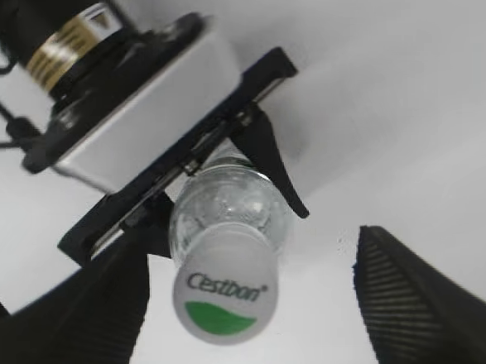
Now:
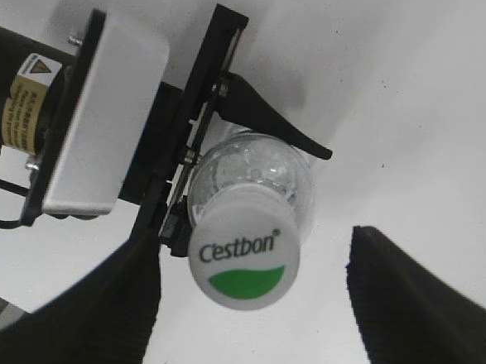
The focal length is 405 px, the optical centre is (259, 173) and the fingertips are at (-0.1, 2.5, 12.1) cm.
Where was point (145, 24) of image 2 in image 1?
[229, 48]
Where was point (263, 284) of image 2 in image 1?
[233, 327]
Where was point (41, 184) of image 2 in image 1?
[66, 141]
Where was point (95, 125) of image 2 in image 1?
[142, 117]
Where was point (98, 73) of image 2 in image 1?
[171, 76]
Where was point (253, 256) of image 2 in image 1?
[234, 300]
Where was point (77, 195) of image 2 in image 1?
[94, 167]
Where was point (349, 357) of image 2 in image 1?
out of view
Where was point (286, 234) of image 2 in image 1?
[271, 292]
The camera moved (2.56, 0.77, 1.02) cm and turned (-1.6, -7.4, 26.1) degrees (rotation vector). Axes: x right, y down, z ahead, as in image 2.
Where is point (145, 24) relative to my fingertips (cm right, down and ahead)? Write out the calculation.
In image 1: (229, 48)
Lens distortion: small
With the camera's turn undone = (229, 48) rotated by (1.6, 7.4, -26.1) degrees = (225, 52)
Disparity in x = 225 − 145 = 80 px
Pixels from centre = 225 − 259 = -34 px
Depth = (focal length × move right − pixels from centre × move ahead) ÷ disparity = (405 × 2.56 − (-34) × 1.02) ÷ 80 = (1036.8 − (-34.68)) ÷ 80 = 1071.48 ÷ 80 = 13.4 cm
Right of the camera = (x − centre x) × depth ÷ focal length = (145 − 259) × 13.4 ÷ 405 = -3.8 cm
Down from the camera = (y − centre y) × depth ÷ focal length = (24 − 173) × 13.4 ÷ 405 = -4.9 cm
Offset = (right, down, depth) − fingertips = (-3.8, -4.9, 13.4) − (-0.1, 2.5, 12.1) = (-3.7, -7.4, 1.3) cm
Between the fingers? no
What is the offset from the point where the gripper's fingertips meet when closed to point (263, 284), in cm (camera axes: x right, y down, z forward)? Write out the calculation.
In image 1: (233, 327)
Lens distortion: small
With the camera's turn undone = (233, 327) rotated by (1.6, 7.4, -26.1) degrees = (352, 300)
Disparity in x = 352 − 263 = 89 px
Pixels from centre = 352 − 259 = 93 px
Depth = (focal length × move right − pixels from centre × move ahead) ÷ disparity = (405 × 2.56 − 93 × 1.02) ÷ 89 = (1036.8 − 94.86) ÷ 89 = 941.94 ÷ 89 = 10.6 cm
Right of the camera = (x − centre x) × depth ÷ focal length = (263 − 259) × 10.6 ÷ 405 = 0.1 cm
Down from the camera = (y − centre y) × depth ÷ focal length = (284 − 173) × 10.6 ÷ 405 = 2.9 cm
Offset = (right, down, depth) − fingertips = (0.1, 2.9, 10.6) − (-0.1, 2.5, 12.1) = (0.2, 0.4, -1.5) cm
Between the fingers? yes
